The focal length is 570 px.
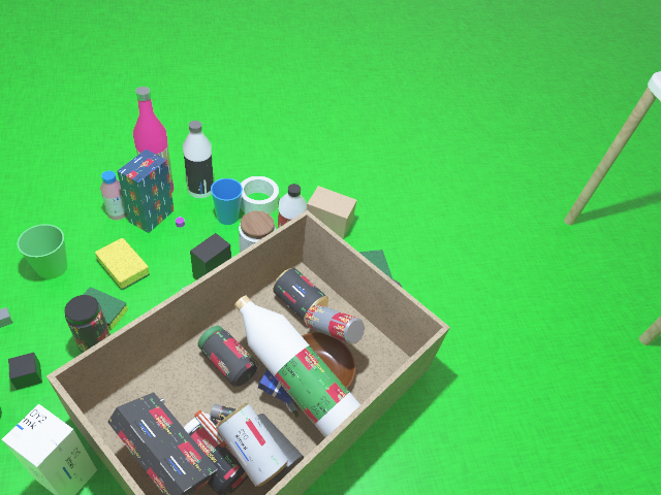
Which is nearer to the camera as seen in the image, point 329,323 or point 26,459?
point 26,459

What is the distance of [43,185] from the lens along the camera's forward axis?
1.444m

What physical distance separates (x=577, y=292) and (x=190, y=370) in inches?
37.13

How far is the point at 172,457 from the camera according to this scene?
940 mm

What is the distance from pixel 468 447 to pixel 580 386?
312 mm

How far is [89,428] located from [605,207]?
1.431 metres

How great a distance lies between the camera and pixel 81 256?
131.8cm

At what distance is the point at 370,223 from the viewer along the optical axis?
1488mm

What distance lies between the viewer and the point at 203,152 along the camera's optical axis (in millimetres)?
1369

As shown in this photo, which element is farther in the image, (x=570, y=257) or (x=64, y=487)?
(x=570, y=257)

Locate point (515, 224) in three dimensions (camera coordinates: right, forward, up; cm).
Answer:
(50.1, 154.7, 6.3)

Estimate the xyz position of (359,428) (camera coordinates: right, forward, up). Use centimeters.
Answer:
(5.4, 105.9, -33.5)

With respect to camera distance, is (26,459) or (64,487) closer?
(26,459)

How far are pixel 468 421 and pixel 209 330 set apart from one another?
558 mm

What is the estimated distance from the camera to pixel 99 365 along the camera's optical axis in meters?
1.025

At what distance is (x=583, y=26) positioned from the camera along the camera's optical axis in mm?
2323

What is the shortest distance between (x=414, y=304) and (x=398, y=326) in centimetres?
10.2

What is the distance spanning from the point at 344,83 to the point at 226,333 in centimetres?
104.3

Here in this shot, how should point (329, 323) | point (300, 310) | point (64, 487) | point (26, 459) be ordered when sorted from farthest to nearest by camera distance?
point (300, 310) > point (329, 323) > point (64, 487) > point (26, 459)

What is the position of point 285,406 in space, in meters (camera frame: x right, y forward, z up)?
(-0.089, 1.138, -0.317)

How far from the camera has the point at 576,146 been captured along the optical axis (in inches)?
70.86

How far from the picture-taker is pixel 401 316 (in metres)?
1.186

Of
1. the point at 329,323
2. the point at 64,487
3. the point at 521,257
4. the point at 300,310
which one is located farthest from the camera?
the point at 521,257
